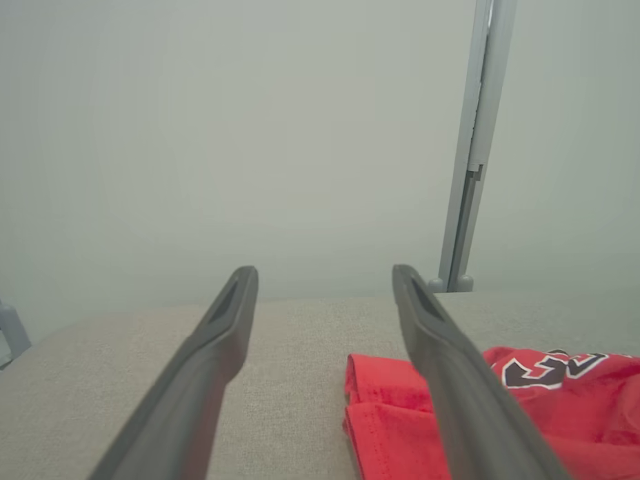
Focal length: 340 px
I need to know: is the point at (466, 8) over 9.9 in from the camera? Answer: yes
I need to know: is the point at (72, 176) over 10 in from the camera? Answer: yes
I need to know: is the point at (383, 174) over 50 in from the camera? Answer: no
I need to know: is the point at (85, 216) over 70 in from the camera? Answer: no
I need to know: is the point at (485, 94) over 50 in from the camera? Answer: no
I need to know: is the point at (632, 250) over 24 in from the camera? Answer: yes
